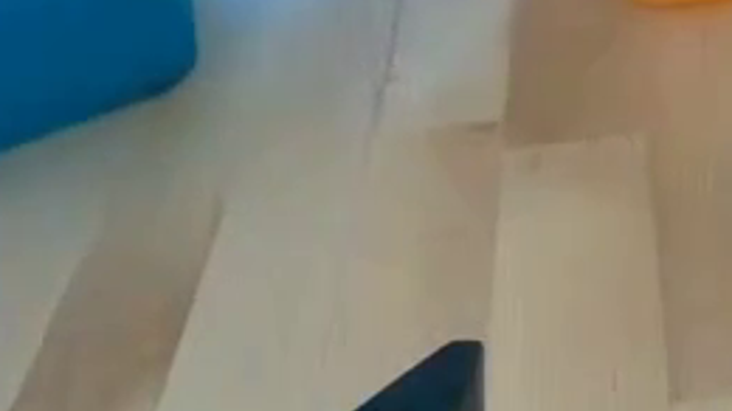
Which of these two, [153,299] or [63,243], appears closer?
[153,299]

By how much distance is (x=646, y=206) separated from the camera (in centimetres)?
26.3

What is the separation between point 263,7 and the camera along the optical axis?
1.354ft

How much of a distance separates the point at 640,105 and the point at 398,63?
0.328 ft

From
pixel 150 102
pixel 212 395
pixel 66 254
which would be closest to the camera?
pixel 212 395

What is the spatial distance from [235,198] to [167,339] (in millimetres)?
59

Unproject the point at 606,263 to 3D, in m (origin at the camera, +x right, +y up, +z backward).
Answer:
(0.069, -0.016, -0.253)

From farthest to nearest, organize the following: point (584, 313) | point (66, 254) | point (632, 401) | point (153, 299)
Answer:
point (66, 254) > point (153, 299) > point (584, 313) > point (632, 401)

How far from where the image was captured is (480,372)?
96 mm

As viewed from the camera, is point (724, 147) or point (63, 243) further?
point (63, 243)

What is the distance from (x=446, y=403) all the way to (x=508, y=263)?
183 mm

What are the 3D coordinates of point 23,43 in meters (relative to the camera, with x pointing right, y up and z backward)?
(-0.122, 0.059, -0.364)

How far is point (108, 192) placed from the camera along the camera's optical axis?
0.35 metres

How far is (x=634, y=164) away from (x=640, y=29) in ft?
0.23

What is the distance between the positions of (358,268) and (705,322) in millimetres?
107

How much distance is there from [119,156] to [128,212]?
3.5 centimetres

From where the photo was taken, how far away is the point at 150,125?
0.38 m

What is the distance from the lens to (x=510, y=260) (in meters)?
0.27

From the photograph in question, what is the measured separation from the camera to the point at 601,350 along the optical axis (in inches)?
9.20

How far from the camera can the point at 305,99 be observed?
0.35 metres

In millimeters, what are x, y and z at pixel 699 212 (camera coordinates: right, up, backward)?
(97, -2, -254)

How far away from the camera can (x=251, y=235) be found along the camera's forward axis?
0.31 metres
